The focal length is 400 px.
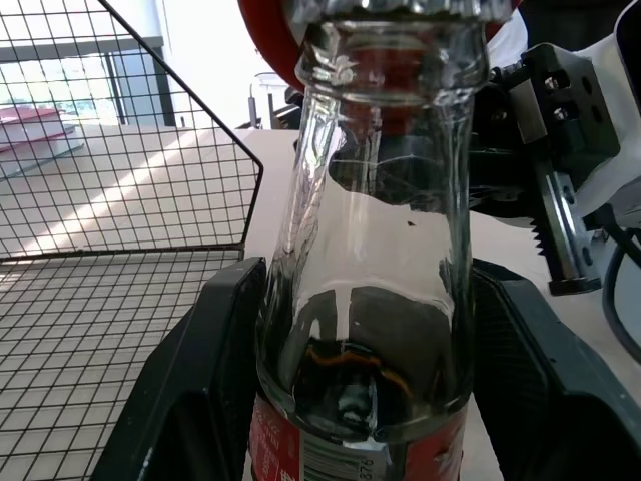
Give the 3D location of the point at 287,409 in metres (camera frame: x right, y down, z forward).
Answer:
(-0.006, 0.031, 0.073)

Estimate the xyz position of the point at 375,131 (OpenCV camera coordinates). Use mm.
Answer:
(10, -19, 70)

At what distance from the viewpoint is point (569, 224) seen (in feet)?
0.407

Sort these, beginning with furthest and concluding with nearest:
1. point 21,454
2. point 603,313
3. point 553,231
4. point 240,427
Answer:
1. point 603,313
2. point 21,454
3. point 553,231
4. point 240,427

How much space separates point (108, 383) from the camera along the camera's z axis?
8.89 inches

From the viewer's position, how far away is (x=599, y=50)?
0.459 ft

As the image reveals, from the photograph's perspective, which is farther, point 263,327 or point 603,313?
point 603,313

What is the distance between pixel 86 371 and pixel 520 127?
0.844 ft

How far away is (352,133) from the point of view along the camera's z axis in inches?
2.82

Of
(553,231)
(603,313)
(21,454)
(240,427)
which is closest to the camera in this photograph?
(240,427)

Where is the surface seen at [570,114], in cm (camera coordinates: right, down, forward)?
(8.1, -4.1, 12.7)

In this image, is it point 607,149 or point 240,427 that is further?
point 607,149

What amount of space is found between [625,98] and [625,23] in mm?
26

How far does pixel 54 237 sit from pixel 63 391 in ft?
0.675

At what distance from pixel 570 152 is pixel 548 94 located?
0.070ft

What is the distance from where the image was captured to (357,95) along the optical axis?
6.9cm

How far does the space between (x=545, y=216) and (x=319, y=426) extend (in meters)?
0.103

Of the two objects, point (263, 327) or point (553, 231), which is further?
point (553, 231)

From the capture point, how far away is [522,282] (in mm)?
77

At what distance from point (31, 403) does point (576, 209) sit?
275 mm

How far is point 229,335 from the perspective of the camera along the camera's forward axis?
6.8 centimetres

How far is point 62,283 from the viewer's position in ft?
1.030

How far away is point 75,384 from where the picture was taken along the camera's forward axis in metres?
0.225
